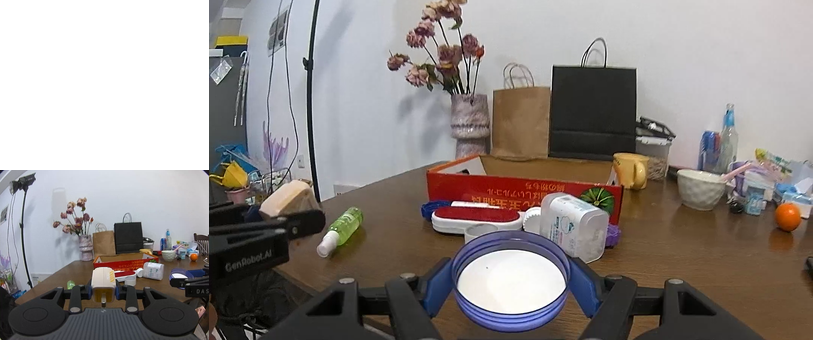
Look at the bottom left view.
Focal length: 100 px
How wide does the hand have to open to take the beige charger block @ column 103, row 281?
1.2 in
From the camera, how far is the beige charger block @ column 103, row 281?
4.9 in
